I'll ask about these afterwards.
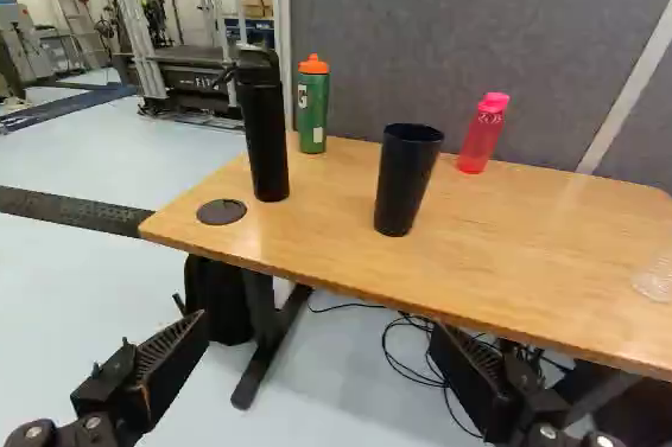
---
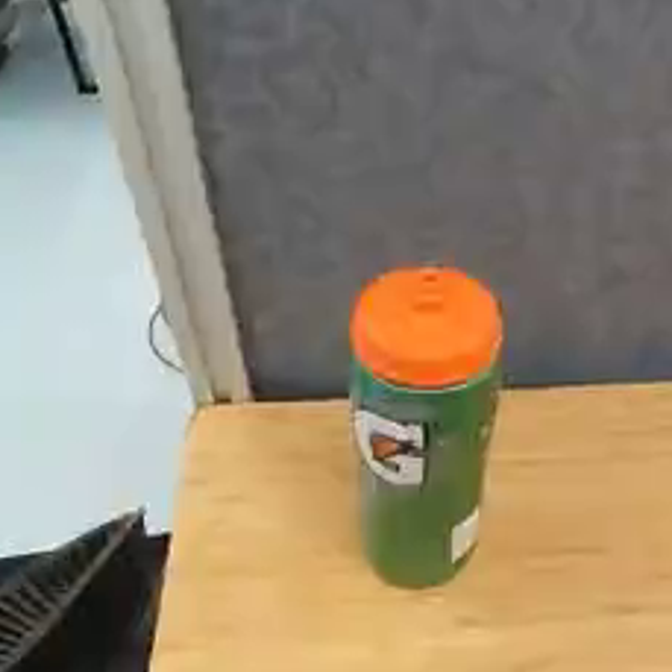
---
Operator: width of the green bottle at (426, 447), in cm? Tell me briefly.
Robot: The green bottle at (426, 447) is roughly 6.8 cm across.
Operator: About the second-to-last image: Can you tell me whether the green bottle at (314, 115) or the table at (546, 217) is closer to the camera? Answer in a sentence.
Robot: Of the two, the green bottle at (314, 115) and the table at (546, 217), the one nearest the camera is the table.
